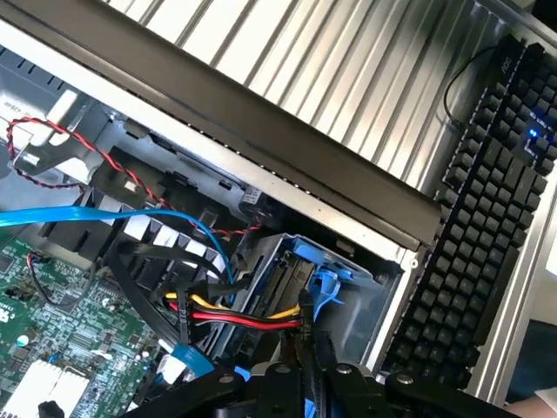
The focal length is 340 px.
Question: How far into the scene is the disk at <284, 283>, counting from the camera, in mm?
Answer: ~188 mm

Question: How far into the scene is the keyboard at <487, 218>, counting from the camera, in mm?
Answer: ~372 mm

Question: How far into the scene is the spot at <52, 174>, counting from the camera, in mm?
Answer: ~225 mm

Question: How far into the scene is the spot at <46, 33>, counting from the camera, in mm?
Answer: ~158 mm

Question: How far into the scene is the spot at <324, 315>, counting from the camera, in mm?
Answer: ~233 mm

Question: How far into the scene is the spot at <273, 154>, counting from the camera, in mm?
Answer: ~176 mm

